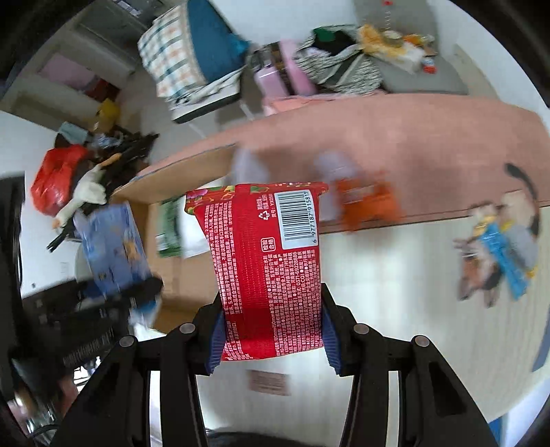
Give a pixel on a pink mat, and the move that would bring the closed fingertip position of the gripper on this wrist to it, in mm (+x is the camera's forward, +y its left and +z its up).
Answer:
(395,138), offset (147, -195, 187)

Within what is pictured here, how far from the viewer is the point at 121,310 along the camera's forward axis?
0.381 ft

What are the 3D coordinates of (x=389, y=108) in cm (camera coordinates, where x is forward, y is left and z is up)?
(28.4, -20.3, 21.6)

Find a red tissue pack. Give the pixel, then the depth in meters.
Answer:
(268, 261), 0.096 meters

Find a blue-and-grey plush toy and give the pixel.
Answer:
[498, 248]

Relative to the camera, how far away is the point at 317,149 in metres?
0.32

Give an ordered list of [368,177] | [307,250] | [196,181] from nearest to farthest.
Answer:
[307,250], [368,177], [196,181]

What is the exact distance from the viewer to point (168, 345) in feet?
0.20

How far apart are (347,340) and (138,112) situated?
3099mm

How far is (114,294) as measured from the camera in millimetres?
122

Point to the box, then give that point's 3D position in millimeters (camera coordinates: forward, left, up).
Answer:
(172, 274), at (391, 207, -88)

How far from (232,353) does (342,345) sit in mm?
62

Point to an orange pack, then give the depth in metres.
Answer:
(367, 203), 0.244 metres

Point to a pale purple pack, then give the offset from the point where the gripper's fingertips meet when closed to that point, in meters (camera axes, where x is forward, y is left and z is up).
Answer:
(333, 164), offset (0.162, -0.087, 0.134)

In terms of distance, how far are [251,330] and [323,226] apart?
0.23 m

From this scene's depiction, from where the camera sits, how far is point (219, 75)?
78.7 centimetres

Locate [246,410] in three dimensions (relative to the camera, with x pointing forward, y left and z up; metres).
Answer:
(0.297, 0.052, -0.345)

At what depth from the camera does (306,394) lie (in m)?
0.27

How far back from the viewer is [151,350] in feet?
0.20

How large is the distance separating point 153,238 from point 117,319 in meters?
0.36

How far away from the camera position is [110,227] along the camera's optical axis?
0.13 meters

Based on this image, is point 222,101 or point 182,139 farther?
point 182,139

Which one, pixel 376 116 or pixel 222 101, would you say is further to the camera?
pixel 222 101
